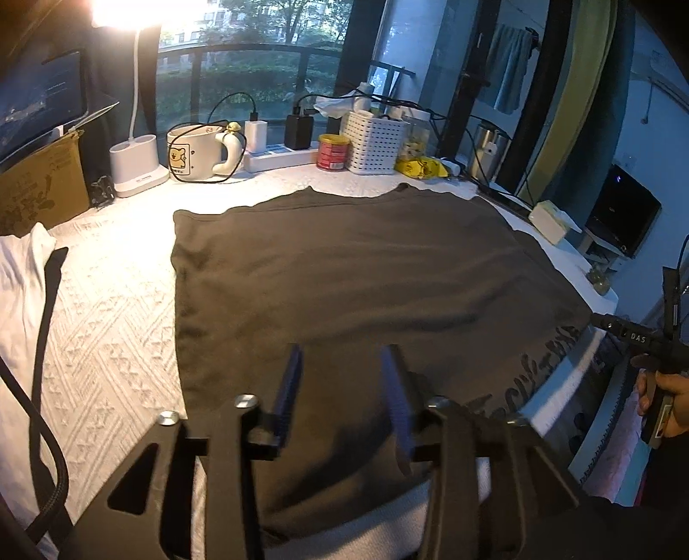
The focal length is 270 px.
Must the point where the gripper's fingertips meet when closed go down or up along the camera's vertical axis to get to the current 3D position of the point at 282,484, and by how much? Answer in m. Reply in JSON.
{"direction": "down", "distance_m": 0.069}

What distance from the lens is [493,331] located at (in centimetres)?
22.6

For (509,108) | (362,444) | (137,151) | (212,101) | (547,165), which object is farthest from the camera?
(509,108)

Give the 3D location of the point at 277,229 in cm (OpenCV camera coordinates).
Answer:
(-6.6, -5.6, 26.1)

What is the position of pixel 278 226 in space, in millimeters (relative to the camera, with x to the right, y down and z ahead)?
(-67, -61, 266)

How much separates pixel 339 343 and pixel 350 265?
3.29 inches

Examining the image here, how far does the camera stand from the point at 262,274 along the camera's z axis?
0.209 meters

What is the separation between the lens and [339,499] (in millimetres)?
110

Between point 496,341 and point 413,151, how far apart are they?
408 mm

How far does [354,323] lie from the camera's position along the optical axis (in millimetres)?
192

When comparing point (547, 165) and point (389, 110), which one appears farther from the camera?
point (547, 165)

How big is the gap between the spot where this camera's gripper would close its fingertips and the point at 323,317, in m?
0.062

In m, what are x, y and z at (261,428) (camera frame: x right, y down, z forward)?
(-0.025, 0.044, 0.070)

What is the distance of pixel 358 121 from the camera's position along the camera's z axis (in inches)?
15.91

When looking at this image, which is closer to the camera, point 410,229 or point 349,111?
point 410,229

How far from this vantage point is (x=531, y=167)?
79.1 cm

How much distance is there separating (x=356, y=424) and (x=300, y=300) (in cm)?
9.7

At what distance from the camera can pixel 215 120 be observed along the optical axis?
0.409 meters

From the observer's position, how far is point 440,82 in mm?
1656

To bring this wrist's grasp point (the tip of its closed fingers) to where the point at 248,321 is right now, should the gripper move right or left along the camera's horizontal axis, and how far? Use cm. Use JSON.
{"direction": "left", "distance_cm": 6.6}

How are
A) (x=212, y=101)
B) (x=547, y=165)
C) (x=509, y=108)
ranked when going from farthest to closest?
1. (x=509, y=108)
2. (x=547, y=165)
3. (x=212, y=101)

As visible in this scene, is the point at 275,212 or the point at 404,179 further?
the point at 404,179

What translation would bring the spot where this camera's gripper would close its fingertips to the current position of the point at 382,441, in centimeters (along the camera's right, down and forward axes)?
(2.4, 6.0, 0.9)

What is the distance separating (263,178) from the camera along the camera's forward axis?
39.1 centimetres

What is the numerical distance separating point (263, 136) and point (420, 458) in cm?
47.7

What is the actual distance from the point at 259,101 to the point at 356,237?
41.1 cm

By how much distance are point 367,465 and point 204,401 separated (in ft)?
0.349
